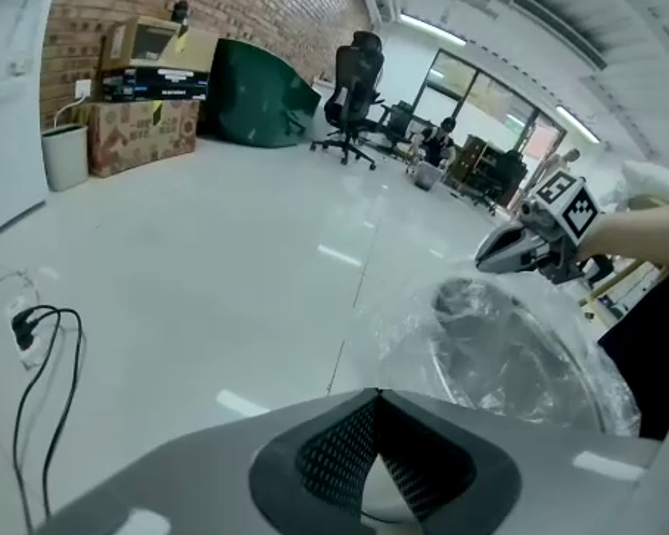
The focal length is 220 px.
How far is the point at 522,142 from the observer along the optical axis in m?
3.731

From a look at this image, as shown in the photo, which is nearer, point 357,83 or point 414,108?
point 357,83

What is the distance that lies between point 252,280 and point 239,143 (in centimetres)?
154.6

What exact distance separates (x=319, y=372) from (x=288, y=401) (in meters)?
0.086

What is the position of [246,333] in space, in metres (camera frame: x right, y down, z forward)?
(-0.183, 0.133, 0.442)

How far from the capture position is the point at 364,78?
1622 mm

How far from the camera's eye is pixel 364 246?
874 millimetres

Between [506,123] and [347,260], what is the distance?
5785 mm

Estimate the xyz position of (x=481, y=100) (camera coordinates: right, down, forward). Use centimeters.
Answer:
(302.6, -379.6, 364.3)

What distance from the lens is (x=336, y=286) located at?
63.5cm

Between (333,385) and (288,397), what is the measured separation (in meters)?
0.090

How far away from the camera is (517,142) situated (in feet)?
12.351

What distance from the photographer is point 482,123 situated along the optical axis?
3.827m

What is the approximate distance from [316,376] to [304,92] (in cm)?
215.7

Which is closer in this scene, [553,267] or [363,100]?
[553,267]

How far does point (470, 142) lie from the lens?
11.199 feet

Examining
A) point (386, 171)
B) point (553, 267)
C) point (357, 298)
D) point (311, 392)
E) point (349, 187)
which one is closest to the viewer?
point (553, 267)

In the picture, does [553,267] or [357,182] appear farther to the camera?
[357,182]

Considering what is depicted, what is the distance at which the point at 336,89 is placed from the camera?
1805mm

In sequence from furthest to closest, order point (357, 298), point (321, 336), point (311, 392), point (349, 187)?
point (349, 187) → point (357, 298) → point (321, 336) → point (311, 392)

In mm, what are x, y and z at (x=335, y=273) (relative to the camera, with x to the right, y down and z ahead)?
(2, 18, 683)

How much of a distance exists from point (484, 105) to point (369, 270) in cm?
560.0

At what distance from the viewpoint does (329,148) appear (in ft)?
8.474
